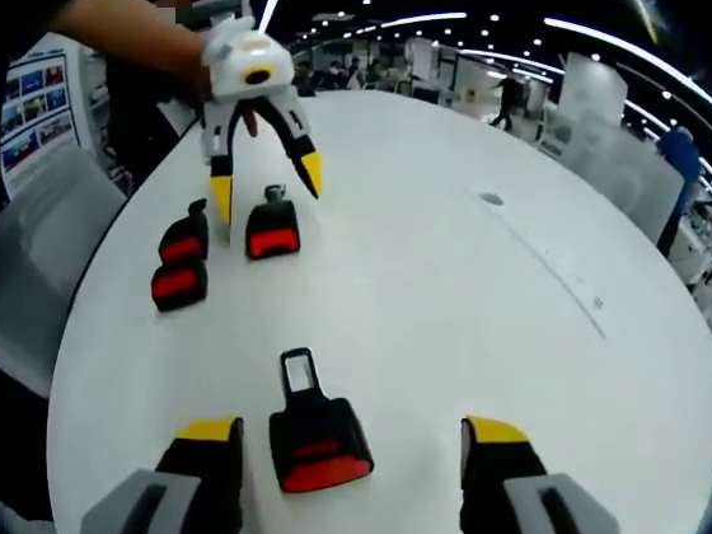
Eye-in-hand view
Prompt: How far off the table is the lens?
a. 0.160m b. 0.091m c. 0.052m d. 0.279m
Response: a

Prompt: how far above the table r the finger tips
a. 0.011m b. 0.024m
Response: b

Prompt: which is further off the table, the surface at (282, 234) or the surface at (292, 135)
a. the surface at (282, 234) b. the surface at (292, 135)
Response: b

